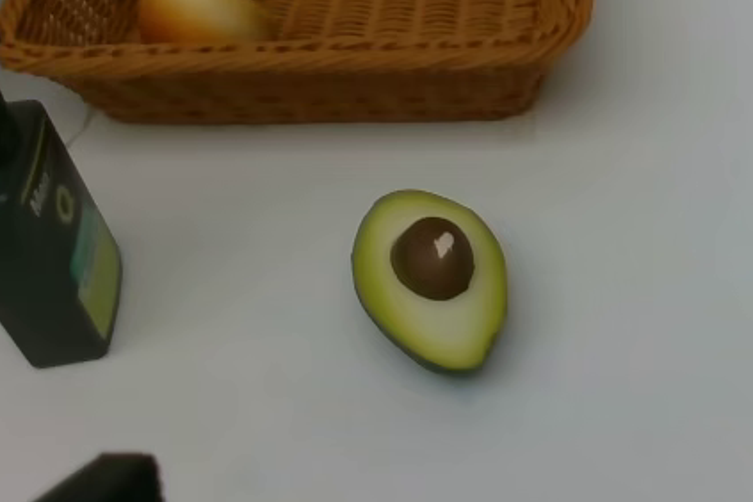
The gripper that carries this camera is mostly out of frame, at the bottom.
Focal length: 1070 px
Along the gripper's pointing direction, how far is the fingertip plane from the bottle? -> around 0.287 m
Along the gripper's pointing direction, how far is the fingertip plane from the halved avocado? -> around 0.301 m
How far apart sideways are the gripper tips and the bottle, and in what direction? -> left: 0.195 m
